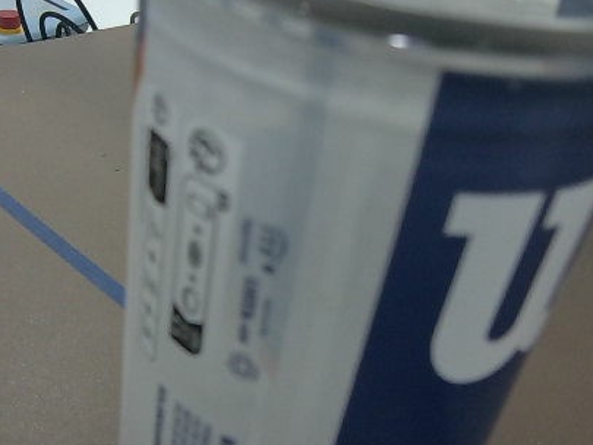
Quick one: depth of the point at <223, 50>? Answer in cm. 7.8 cm
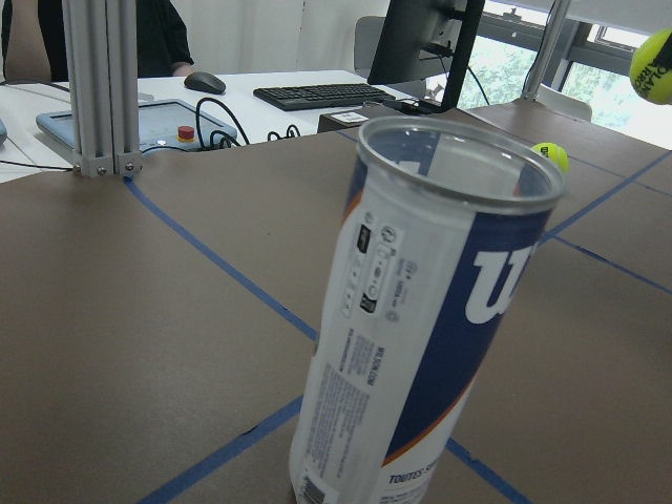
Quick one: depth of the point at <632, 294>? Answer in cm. 54.8 cm
